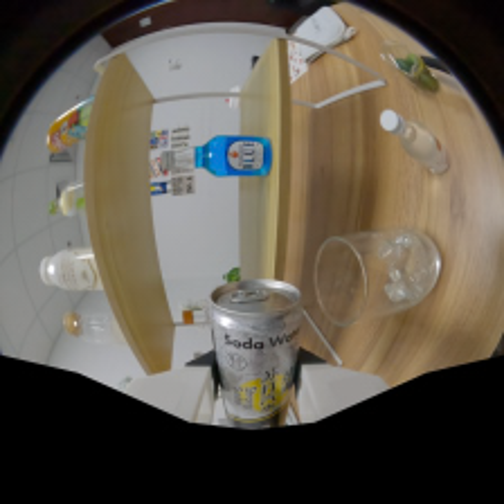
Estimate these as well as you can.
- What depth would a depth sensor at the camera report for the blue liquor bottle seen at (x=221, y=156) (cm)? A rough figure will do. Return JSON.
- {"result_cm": 15}
